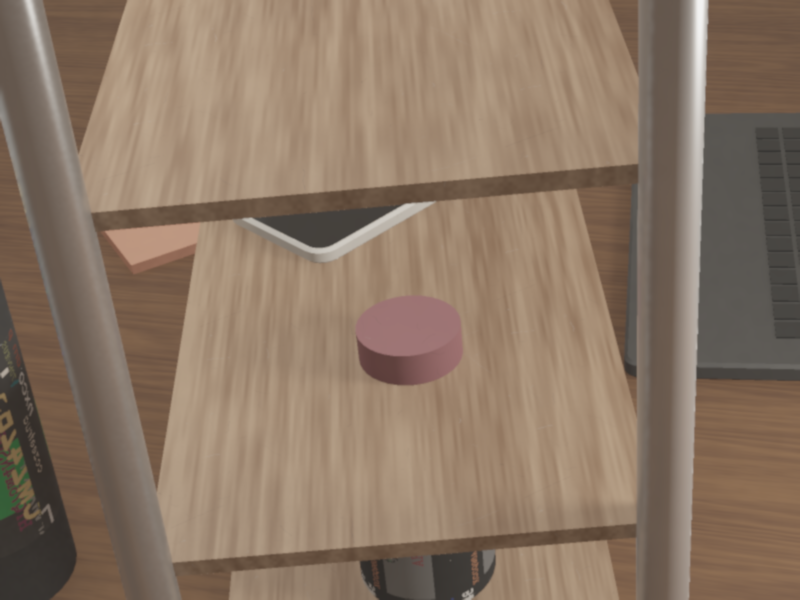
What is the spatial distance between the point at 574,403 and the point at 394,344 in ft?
0.259

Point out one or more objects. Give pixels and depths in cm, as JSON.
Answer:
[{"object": "cap", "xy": [409, 340], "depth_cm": 62.2}]

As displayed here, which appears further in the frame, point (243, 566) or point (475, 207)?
point (475, 207)

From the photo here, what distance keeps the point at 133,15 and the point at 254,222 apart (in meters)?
0.161

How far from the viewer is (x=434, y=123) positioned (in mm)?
493

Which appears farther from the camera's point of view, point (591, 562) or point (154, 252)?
point (154, 252)

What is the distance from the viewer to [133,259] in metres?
1.014

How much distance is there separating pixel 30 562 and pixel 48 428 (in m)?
0.150

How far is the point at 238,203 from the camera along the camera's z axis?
462mm

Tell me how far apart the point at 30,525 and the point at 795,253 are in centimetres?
50.2

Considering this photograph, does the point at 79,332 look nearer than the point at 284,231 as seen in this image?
Yes

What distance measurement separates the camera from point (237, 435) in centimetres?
60.4

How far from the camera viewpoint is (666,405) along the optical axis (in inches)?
19.65

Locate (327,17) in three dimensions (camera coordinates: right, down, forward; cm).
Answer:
(-2.8, -10.9, 57.5)

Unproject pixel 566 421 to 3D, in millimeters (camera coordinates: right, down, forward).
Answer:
(67, 49, 594)

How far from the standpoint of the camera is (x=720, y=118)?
3.615 feet

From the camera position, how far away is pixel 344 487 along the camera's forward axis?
0.572m

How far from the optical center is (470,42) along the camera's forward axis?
54.4 cm
